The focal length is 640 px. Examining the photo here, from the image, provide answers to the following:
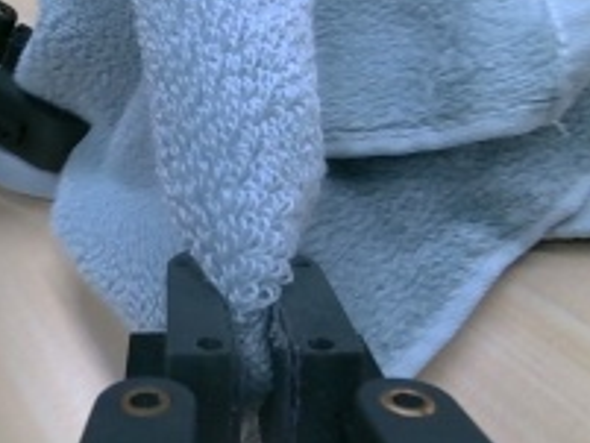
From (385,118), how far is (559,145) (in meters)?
0.048

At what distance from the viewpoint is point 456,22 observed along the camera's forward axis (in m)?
0.170

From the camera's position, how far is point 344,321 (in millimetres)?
88

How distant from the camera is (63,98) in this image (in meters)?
0.193

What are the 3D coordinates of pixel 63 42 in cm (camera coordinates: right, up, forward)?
(-6.9, 5.4, 18.5)

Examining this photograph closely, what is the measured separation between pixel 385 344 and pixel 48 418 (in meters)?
0.091

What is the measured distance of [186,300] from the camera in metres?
0.091

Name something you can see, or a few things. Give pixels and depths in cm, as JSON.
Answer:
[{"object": "towel", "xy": [236, 142], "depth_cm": 10.5}]

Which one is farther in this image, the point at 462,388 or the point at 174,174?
the point at 462,388

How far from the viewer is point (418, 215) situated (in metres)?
0.176

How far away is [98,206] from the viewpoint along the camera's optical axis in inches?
6.61

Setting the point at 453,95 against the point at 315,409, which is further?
the point at 453,95

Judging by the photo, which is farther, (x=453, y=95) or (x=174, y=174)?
(x=453, y=95)

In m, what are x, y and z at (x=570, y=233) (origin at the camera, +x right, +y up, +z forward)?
(0.073, -0.004, 0.188)

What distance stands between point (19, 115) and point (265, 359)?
0.461ft

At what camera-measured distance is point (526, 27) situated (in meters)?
0.164

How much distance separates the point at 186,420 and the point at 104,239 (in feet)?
0.348

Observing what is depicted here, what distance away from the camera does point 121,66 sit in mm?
186
